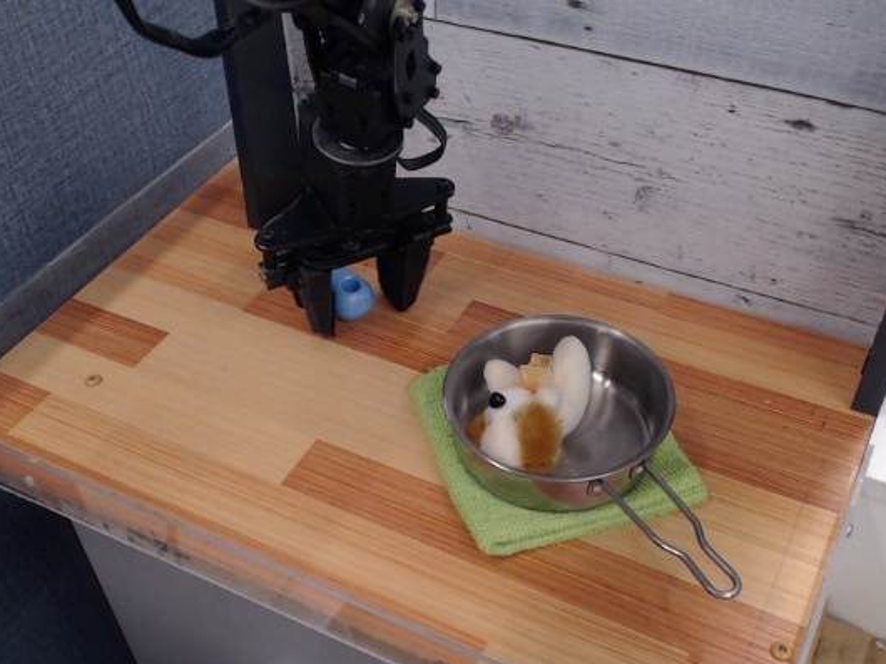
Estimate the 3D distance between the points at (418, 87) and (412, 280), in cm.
11.1
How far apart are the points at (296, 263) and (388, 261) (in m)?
0.063
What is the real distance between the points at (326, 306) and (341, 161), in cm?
8.5
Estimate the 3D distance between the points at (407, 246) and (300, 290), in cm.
5.6
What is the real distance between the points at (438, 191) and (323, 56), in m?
0.092
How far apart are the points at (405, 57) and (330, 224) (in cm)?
9.6
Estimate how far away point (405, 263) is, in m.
0.506
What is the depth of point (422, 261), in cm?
50.8
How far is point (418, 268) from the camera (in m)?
0.511
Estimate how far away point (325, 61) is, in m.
0.419
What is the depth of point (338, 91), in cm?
42.0
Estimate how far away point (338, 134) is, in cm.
43.7
